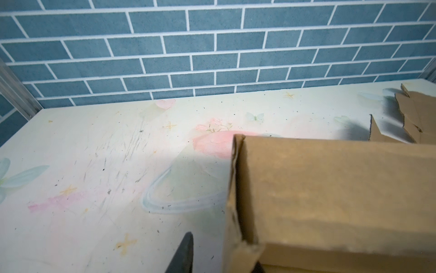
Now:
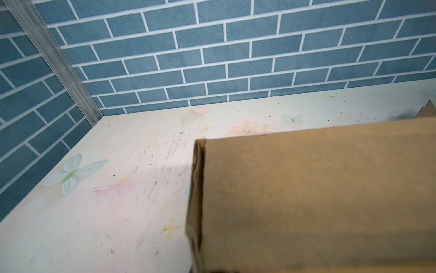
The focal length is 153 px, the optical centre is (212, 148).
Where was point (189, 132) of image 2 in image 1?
[150, 130]
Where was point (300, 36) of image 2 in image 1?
[263, 33]
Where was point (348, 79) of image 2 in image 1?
[304, 79]
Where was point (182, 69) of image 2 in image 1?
[140, 58]
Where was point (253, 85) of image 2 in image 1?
[219, 79]
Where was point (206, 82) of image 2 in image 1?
[169, 74]
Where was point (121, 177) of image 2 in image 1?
[65, 186]
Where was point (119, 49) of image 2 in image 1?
[56, 26]
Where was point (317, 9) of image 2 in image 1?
[278, 7]
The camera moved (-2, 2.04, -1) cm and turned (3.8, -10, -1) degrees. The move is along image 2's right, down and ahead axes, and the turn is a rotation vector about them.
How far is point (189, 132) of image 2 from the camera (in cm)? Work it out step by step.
Match in image 1: (150, 130)
Lens distortion: small
Without the rotation = (150, 130) rotated by (-3.8, 10, 1) degrees = (180, 140)
Shift in x = 180 - 189 = -9 px, too small to triangulate
Depth by eye: about 36.1 cm
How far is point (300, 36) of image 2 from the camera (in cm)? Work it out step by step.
Match in image 1: (263, 33)
Lens distortion: small, but non-square pixels can throw off triangulation
Depth by eye: about 37.4 cm
